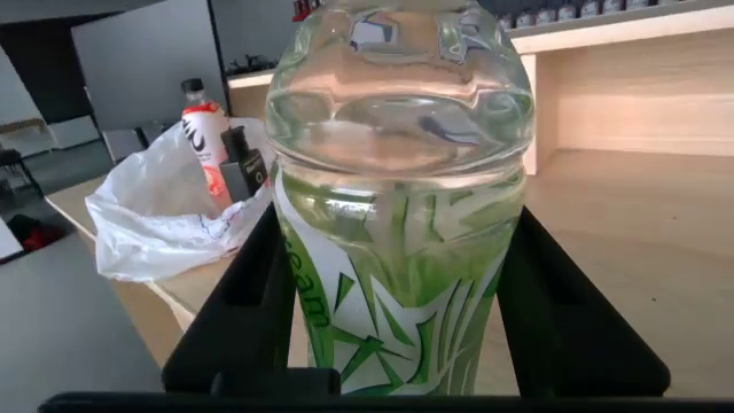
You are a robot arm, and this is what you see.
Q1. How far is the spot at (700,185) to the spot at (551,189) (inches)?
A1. roughly 5 in

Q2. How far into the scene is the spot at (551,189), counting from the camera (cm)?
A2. roughly 44 cm

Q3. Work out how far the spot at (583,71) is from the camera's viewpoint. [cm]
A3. roughly 47 cm

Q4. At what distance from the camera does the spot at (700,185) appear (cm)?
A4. roughly 37 cm

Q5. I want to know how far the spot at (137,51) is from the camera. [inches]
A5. roughly 41 in

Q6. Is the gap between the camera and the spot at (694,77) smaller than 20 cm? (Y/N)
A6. N

